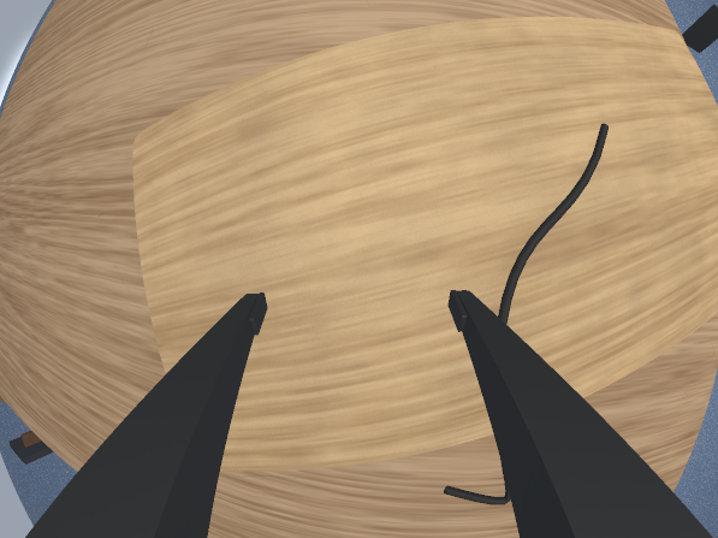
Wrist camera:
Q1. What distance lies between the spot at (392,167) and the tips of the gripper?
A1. 0.073m.

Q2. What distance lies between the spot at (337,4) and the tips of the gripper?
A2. 0.186m.

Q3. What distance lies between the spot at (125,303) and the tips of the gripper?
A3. 0.165m.

